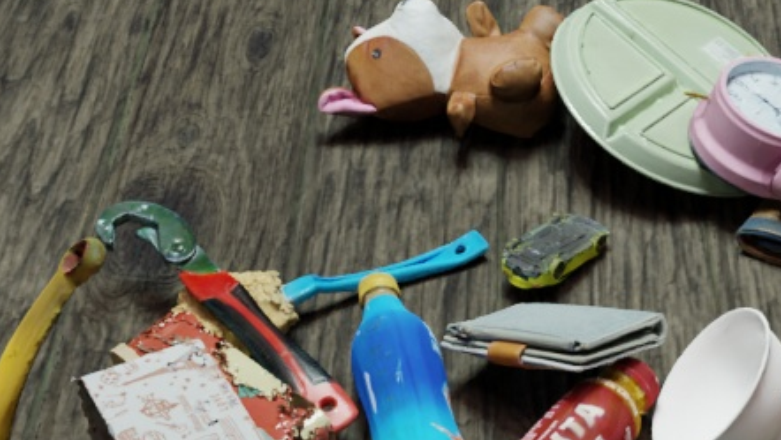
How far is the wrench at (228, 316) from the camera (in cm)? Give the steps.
Opposite edges: (106, 207), (357, 409)
Physical span parallel to the image plane ≈ 23.3 cm
Span in the image = √((357 - 106)² + (409 - 207)²) = 322 px
Focal length ≈ 1620 px
Distance = focal length · physical span / span in the image = 1620 · 23.3 / 322 = 117.2 cm
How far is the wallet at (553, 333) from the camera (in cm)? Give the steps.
Opposite edges: (446, 326), (661, 343)
Physical span parallel to the image plane ≈ 15.3 cm
Span in the image = √((661 - 446)² + (343 - 326)²) = 216 px
Distance = focal length · physical span / span in the image = 1620 · 15.3 / 216 = 114.8 cm
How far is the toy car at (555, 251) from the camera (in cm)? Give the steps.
Opposite edges: (507, 281), (603, 224)
Physical span parallel to the image plane ≈ 8.7 cm
Span in the image = √((603 - 507)² + (281 - 224)²) = 112 px
Distance = focal length · physical span / span in the image = 1620 · 8.7 / 112 = 125.8 cm
